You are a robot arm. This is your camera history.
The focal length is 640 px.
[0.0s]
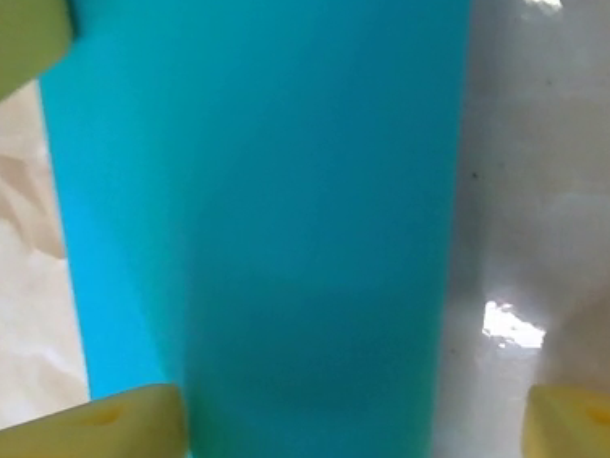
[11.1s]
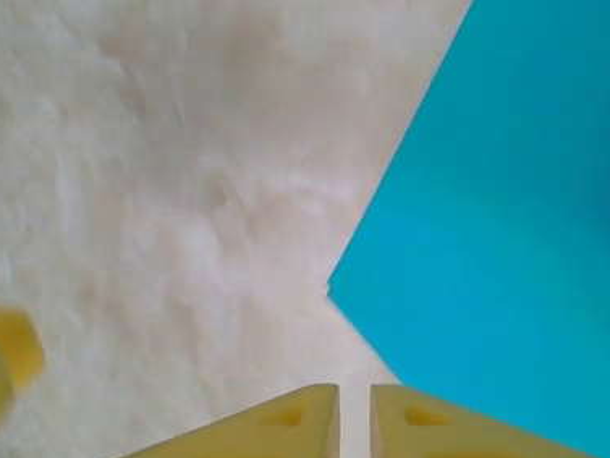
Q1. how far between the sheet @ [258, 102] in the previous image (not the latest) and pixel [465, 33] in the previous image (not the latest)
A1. 2.9 centimetres

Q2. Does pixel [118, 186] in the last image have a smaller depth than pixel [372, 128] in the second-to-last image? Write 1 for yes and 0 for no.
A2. 0

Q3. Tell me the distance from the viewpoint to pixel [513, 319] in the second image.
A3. 13.8 centimetres

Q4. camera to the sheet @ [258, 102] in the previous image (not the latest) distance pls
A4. 8.6 centimetres

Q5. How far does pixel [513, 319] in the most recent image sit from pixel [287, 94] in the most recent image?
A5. 8.9 centimetres

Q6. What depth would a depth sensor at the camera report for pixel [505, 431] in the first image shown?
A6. 10.2 centimetres

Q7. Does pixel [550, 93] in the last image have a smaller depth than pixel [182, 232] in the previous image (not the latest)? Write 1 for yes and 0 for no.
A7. 0

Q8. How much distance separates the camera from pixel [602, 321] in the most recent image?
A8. 12.4 centimetres

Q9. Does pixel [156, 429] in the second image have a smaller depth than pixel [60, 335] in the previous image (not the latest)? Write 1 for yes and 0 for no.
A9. 0

